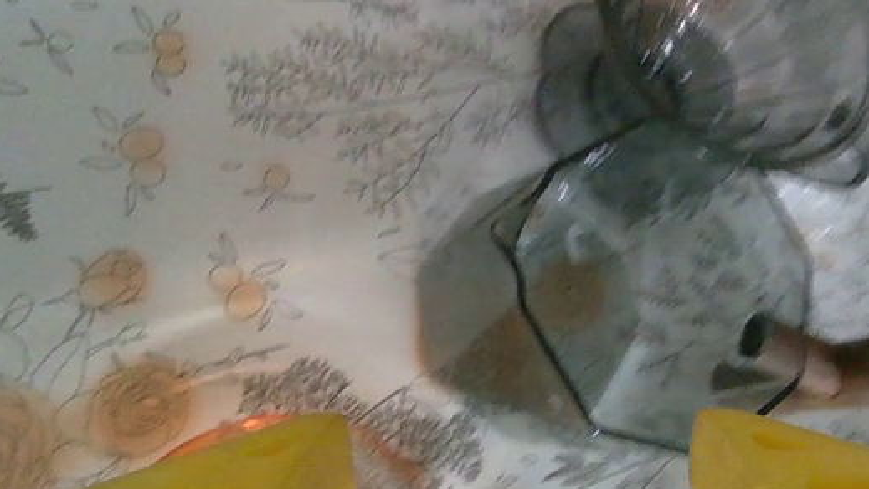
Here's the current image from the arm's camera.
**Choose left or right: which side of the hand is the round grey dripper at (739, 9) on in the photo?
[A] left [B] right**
[B]

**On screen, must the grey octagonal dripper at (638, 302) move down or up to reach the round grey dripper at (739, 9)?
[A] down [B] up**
[B]

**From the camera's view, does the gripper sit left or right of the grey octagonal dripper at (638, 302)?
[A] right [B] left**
[B]

